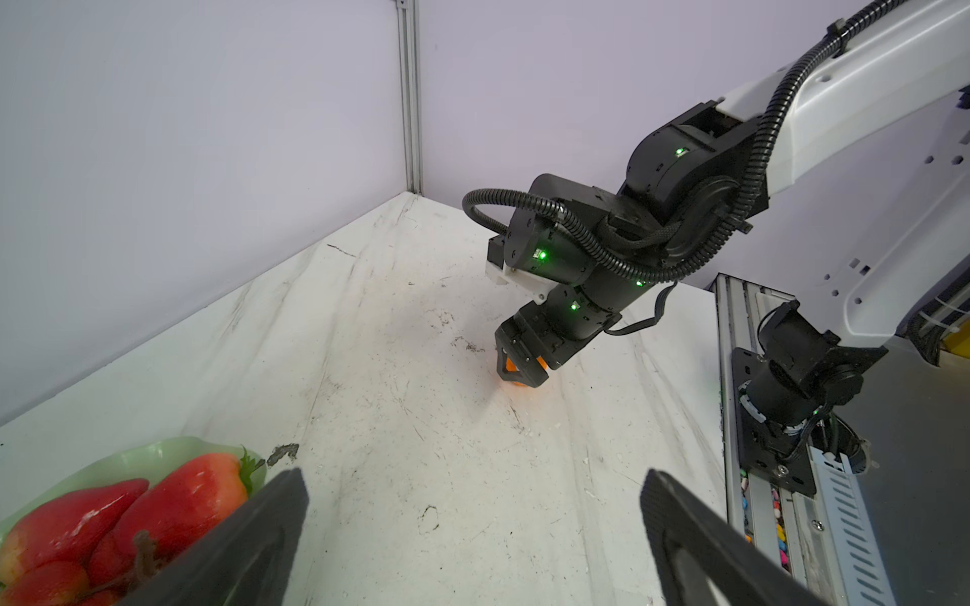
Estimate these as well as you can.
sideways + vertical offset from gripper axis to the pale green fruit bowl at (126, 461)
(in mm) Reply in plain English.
To line the gripper up with the pale green fruit bowl at (126, 461) in its own frame, it should move 297mm left and 159mm down.

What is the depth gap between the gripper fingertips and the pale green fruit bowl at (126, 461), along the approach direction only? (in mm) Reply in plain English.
Along the gripper's pointing direction, the pale green fruit bowl at (126, 461) lies ahead of the fingertips by 143mm.

